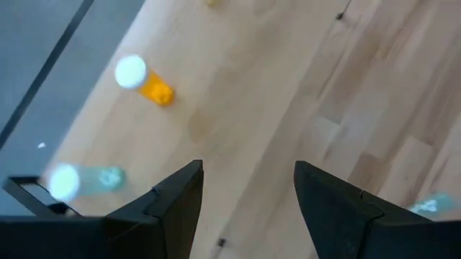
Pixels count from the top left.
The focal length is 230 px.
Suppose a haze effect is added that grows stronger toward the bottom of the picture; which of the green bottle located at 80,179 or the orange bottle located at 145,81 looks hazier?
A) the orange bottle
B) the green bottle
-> B
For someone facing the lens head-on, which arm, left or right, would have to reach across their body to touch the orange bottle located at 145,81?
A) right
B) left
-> B
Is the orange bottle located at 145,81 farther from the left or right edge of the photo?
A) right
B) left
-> A
